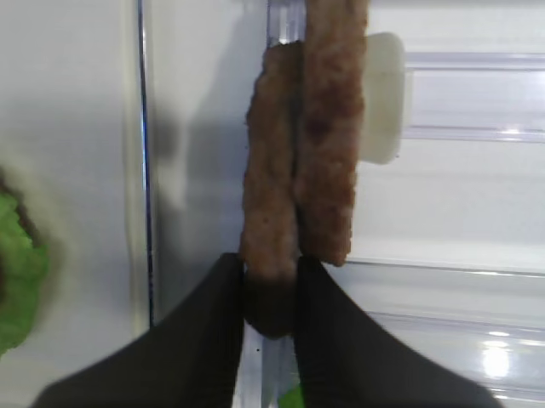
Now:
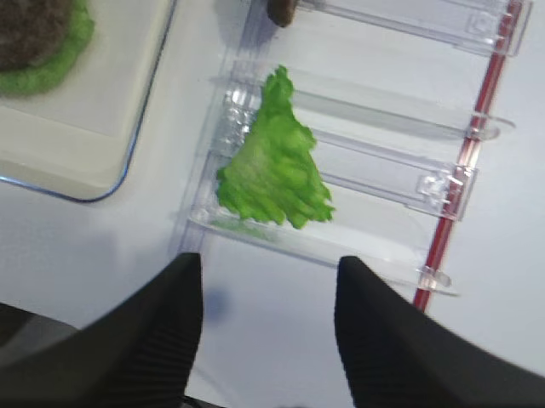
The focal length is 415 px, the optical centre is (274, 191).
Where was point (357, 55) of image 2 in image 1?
[458, 195]
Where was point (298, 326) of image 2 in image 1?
out of view
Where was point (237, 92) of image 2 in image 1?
hidden
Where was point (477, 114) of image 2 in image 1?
out of view
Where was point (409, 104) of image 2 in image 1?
out of view
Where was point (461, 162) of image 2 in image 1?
out of view
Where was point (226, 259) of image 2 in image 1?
out of view
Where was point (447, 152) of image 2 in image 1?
out of view
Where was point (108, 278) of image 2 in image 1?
out of view
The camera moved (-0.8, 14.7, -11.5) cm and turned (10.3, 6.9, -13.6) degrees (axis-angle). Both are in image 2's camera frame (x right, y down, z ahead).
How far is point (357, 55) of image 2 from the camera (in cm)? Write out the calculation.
Match in image 1: (458, 195)
Lens distortion: small
Without the rotation = (458, 195) rotated by (-10.3, -6.9, 13.6) degrees = (391, 305)
Disparity in y = 305 - 55 = 250 px
Pixels from centre = 305 - 191 = 114 px
Depth = (focal length * move down - pixels from centre * move ahead) / disparity = (415 * 14.7 - 114 * (-11.5)) / 250 = (6100.5 - (-1311)) / 250 = 7411.5 / 250 = 29.6 cm
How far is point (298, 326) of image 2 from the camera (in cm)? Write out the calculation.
Match in image 1: out of view, so can't triangulate
Estimated depth: about 30.1 cm
